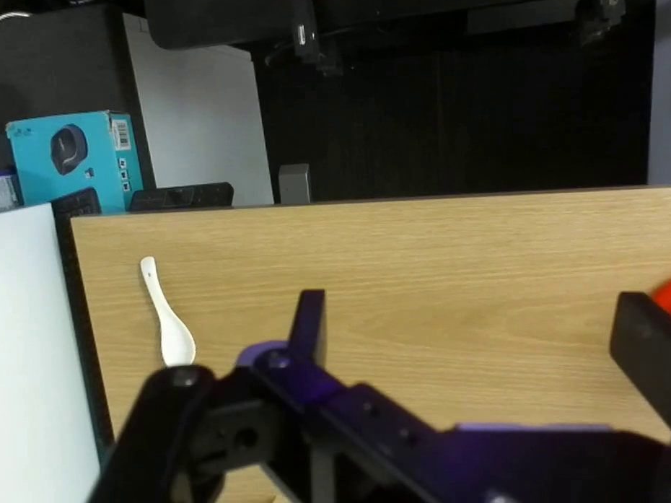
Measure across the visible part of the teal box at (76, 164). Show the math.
True size: about 17.7 cm
Edge pixels: (17, 170), (138, 158)
Size in pixels = sqrt((138 - 17)^2 + (170 - 158)^2) = 122 px
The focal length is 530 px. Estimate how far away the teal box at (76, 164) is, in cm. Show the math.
Distance = focal length * true size / size in pixels = 530 * 17.7 / 122 = 76.9 cm
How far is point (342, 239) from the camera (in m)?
0.58
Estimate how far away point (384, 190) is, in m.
1.32
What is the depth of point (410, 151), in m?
1.28
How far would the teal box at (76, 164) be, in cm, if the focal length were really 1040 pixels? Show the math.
Distance = focal length * true size / size in pixels = 1040 * 17.7 / 122 = 150.9 cm
